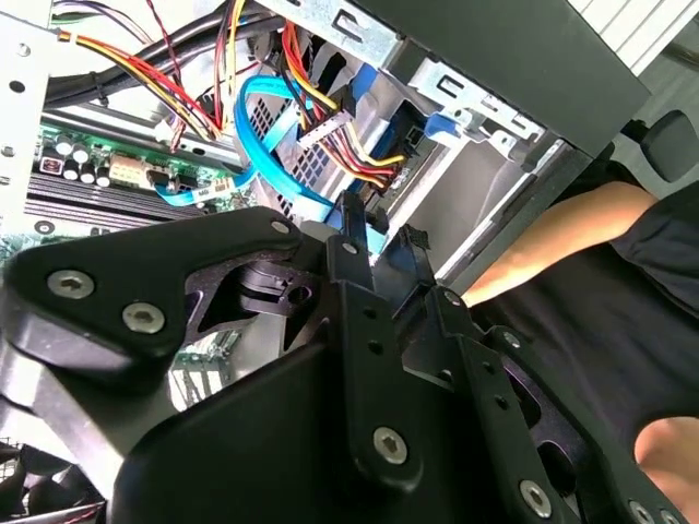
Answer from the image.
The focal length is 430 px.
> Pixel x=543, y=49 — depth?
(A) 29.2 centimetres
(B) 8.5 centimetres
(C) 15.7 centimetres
(C)
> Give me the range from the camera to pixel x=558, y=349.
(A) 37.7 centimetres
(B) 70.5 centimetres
(B)
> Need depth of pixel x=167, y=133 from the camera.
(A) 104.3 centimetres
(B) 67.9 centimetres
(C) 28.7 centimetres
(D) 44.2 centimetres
(C)
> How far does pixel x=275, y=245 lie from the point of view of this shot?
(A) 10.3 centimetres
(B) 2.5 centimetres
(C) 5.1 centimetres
(A)
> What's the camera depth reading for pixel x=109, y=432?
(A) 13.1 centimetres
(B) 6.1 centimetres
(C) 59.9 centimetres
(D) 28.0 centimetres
(B)
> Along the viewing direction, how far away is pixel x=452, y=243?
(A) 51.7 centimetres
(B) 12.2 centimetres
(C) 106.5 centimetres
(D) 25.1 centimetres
(D)
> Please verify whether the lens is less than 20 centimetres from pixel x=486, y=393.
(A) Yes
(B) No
(A)
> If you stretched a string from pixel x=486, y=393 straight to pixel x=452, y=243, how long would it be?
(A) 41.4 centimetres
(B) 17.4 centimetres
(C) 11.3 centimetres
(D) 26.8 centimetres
(B)
